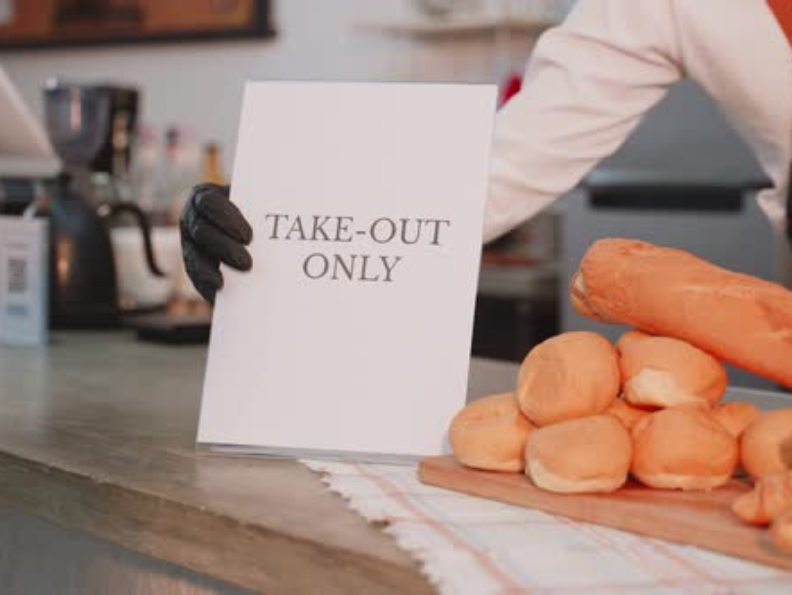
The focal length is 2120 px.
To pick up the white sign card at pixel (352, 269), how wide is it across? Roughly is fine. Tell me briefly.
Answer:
0.2 metres, roughly.
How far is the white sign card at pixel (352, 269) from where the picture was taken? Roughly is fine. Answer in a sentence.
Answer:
The camera is 1.7 metres from the white sign card at pixel (352, 269).
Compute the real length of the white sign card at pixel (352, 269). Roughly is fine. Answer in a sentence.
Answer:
My estimate is 0.3 metres.
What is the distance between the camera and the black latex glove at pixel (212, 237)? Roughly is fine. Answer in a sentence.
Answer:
The black latex glove at pixel (212, 237) sits about 1.8 metres away.
